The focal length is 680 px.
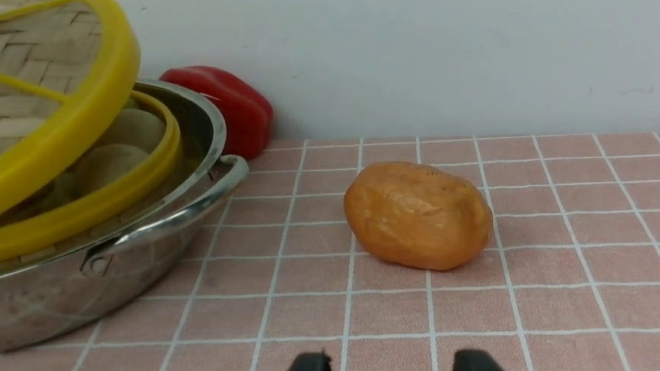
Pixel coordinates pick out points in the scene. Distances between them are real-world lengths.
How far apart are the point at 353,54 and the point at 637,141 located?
23.9 cm

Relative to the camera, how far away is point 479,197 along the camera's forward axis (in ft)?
1.275

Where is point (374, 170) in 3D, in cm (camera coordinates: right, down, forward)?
(2.7, -0.9, 40.8)

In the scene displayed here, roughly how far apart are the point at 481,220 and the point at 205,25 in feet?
0.957

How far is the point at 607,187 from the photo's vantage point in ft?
1.584

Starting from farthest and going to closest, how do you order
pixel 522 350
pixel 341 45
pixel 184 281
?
pixel 341 45
pixel 184 281
pixel 522 350

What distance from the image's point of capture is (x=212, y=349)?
1.186ft

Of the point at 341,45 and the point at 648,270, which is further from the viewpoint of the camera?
the point at 341,45

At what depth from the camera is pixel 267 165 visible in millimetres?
558

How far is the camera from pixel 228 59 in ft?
1.869

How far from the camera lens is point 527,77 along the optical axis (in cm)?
55.2

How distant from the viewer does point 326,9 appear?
1.764 feet

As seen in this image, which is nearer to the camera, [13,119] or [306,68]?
[13,119]

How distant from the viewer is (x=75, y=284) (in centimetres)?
34.3

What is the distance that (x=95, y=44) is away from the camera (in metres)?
0.372

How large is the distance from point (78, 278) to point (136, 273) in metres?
0.037

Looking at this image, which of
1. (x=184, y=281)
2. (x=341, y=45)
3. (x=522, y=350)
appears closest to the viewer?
(x=522, y=350)

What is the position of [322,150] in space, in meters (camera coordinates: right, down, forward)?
(-0.006, -0.030, 0.575)

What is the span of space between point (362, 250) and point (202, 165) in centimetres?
11.6

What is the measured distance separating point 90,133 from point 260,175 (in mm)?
214

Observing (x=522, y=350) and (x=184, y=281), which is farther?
(x=184, y=281)

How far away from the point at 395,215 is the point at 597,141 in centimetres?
25.1

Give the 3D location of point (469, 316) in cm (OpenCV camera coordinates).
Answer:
(7.6, 7.2, 36.8)
